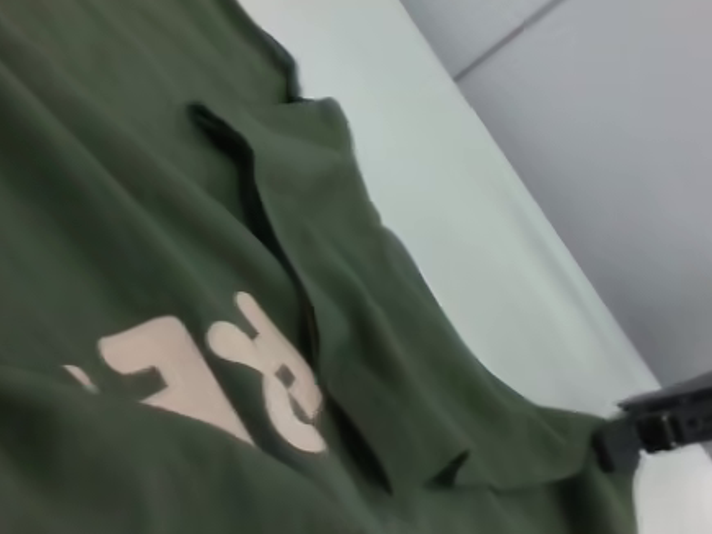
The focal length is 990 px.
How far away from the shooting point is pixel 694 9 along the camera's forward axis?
2.607 ft

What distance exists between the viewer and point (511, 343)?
56.3 centimetres

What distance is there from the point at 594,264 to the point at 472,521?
0.501 metres

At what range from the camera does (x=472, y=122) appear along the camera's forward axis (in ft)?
2.628

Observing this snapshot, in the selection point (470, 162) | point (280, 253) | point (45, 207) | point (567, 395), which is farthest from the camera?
point (470, 162)

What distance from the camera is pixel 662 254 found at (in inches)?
32.91

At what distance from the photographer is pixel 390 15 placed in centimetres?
77.7

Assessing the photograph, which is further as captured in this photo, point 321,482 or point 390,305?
point 390,305

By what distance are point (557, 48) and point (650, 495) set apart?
38.9cm

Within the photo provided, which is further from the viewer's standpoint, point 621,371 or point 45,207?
point 621,371

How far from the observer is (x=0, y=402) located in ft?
0.634

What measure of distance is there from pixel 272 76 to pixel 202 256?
0.180 metres

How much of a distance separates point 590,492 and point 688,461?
296mm

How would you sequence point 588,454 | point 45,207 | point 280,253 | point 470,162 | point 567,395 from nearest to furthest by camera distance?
point 45,207 → point 280,253 → point 588,454 → point 567,395 → point 470,162

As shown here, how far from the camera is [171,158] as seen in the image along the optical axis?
34.6 cm

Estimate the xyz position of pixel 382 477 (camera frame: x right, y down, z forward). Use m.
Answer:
(0.009, 0.073, 0.343)

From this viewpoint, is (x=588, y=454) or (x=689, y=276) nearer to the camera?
(x=588, y=454)

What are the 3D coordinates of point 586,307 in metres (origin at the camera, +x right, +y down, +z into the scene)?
(0.172, 0.030, 0.757)

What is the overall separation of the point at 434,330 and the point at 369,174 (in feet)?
0.426

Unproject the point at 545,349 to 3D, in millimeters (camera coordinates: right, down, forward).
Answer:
(114, 50, 608)

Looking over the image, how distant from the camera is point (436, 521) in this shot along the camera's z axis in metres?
0.363

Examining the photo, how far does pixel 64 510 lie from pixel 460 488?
232mm

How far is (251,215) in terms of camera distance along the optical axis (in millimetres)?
361
